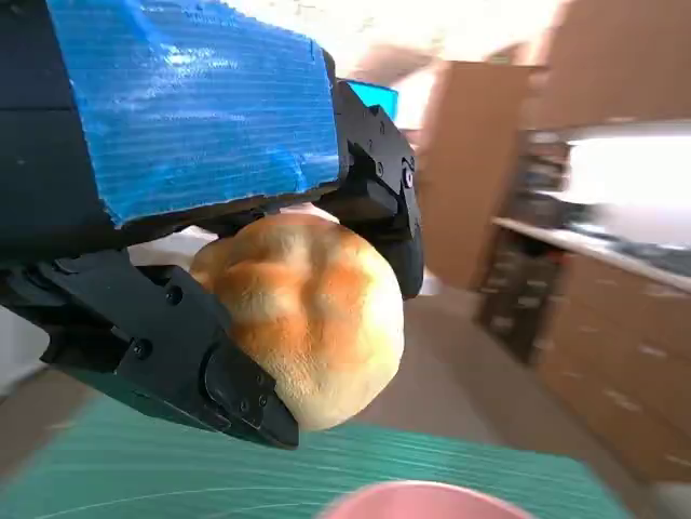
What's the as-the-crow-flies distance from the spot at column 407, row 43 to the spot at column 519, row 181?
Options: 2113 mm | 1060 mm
2113 mm
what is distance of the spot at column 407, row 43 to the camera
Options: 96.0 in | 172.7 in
172.7 in
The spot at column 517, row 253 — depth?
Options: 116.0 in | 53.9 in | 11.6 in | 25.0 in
116.0 in
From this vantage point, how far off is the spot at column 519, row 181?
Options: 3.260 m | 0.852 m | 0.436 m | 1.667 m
3.260 m
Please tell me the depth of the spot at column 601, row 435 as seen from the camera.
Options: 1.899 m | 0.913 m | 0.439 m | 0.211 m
1.899 m
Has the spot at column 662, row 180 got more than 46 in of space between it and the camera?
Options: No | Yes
Yes
